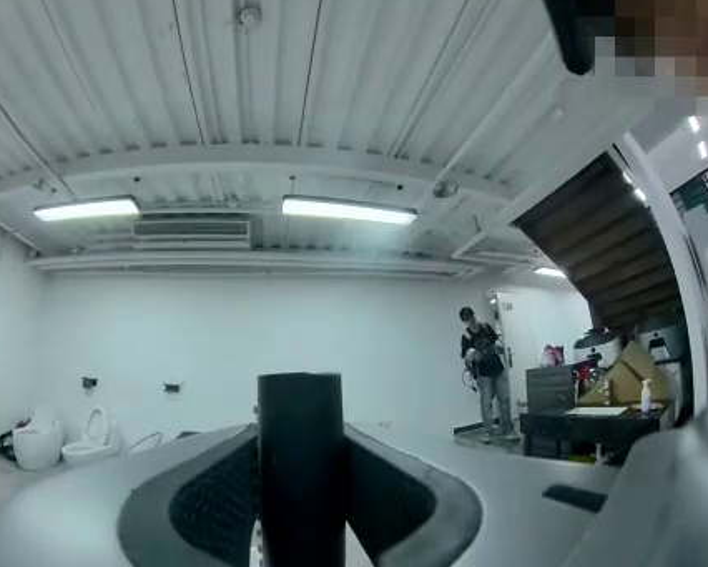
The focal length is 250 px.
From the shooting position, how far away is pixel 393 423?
2.875 m

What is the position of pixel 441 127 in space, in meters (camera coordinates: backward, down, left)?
(-1.730, -1.151, -0.684)

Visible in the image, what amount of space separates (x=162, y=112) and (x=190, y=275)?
1.996m

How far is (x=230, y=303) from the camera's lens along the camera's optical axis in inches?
106.63

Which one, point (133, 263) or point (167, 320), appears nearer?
point (133, 263)

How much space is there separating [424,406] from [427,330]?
102.8 cm

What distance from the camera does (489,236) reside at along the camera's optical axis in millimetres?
3111

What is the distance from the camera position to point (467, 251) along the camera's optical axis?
10.790ft

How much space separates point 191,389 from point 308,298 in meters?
1.772

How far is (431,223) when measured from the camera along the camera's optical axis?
2871mm

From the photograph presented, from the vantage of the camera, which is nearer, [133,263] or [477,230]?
[133,263]

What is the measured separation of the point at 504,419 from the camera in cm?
279.2

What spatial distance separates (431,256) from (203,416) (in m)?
3.627

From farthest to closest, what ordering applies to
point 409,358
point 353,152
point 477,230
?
point 409,358 > point 477,230 > point 353,152

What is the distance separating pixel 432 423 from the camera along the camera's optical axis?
119.88 inches

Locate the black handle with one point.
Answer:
(301, 522)

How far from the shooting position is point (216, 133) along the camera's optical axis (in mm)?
1460

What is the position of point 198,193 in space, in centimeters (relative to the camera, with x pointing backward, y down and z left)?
(-196.4, -87.4, 139.9)
